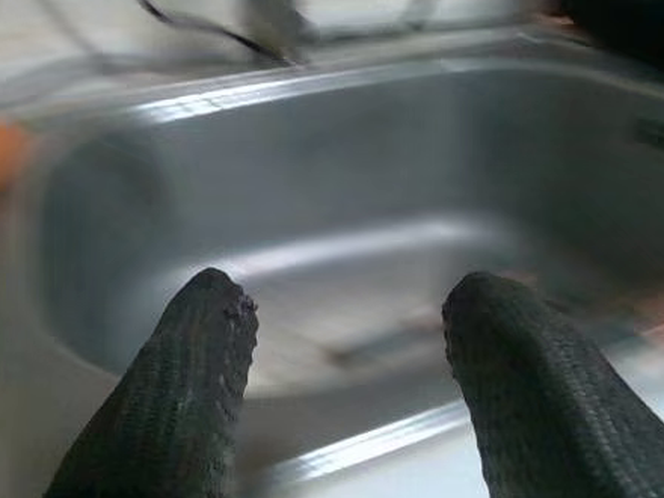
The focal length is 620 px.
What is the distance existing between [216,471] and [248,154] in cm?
46.5

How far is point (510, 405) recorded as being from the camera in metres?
0.08

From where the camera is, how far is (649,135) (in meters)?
0.48

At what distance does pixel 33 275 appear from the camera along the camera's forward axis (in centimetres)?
27.4

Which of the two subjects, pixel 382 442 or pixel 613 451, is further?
pixel 382 442

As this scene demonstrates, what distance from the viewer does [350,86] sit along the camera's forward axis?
53.6 centimetres

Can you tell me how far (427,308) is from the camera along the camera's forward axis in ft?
1.80

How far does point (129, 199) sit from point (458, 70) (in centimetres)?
31.8

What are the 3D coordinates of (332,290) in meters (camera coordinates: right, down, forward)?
(0.000, 0.040, 0.559)

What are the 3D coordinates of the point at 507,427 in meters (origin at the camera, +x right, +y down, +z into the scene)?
(0.023, 0.023, 0.078)

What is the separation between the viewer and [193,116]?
0.48m

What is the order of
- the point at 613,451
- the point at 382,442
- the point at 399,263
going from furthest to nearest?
the point at 399,263, the point at 382,442, the point at 613,451

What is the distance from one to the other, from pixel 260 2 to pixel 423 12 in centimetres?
21.5

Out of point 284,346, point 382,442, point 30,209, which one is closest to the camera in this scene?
point 382,442

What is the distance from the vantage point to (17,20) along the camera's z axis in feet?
1.63

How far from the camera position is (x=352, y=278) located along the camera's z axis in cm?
57.4

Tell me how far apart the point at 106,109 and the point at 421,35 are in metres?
0.34

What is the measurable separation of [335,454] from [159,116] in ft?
1.20

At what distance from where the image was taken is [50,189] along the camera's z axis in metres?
0.38

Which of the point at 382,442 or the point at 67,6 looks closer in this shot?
the point at 382,442

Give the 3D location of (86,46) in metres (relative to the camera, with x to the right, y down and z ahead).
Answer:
(-0.218, -0.179, 0.526)

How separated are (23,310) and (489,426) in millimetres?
220

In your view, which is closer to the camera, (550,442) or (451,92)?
(550,442)
